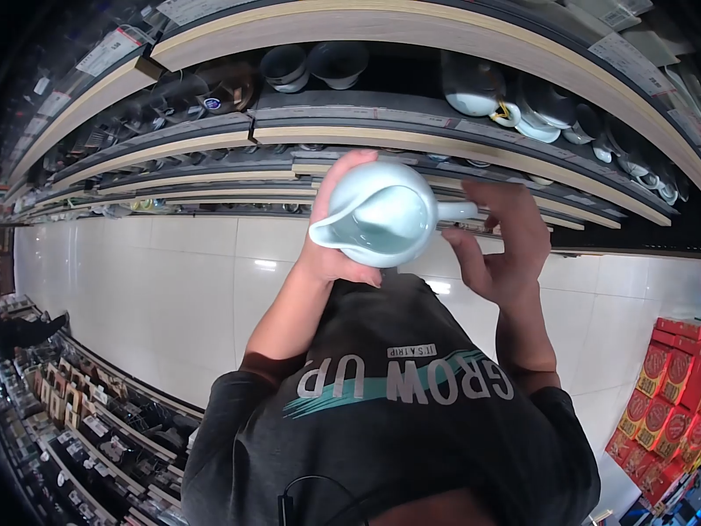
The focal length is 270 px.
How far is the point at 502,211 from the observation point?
17.3cm

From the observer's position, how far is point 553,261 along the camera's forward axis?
1.25 meters

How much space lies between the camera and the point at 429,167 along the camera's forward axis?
50.9 cm

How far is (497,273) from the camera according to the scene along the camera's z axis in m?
0.20

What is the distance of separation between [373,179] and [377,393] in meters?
0.17

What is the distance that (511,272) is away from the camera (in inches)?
7.40

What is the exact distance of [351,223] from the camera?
24.1 centimetres

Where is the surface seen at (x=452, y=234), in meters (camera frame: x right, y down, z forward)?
(0.076, -0.022, 0.192)

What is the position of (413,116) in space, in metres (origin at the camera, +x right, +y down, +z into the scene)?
(0.078, -0.188, 0.302)

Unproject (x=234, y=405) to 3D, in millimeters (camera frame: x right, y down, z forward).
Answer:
(-127, 150, 239)

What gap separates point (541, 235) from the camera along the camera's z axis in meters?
0.18

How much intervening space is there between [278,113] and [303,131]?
0.05 m

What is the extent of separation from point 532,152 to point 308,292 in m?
0.37

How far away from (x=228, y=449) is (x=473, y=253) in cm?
26.4

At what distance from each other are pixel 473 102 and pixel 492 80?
4.0 centimetres

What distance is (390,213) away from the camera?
23.4 cm

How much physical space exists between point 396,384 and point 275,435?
0.12 m

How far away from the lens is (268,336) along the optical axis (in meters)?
0.34
